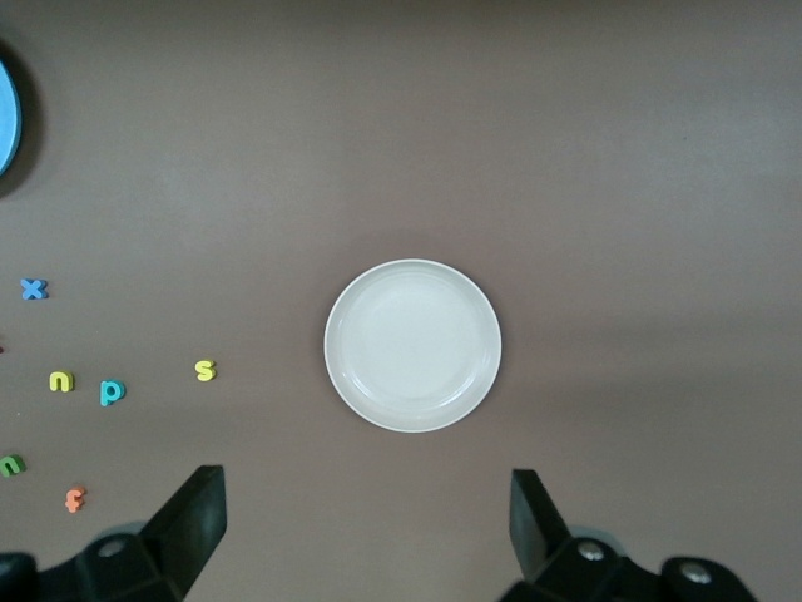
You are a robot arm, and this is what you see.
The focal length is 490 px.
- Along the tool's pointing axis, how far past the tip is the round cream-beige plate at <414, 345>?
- 0.395 m.
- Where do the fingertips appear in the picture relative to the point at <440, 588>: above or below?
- Above.
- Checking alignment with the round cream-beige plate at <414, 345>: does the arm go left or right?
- Right.
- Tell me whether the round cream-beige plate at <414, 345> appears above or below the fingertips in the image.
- Above.
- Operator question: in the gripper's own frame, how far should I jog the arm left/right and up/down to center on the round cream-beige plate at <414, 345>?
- 0.026 m to the right; 0.035 m down.
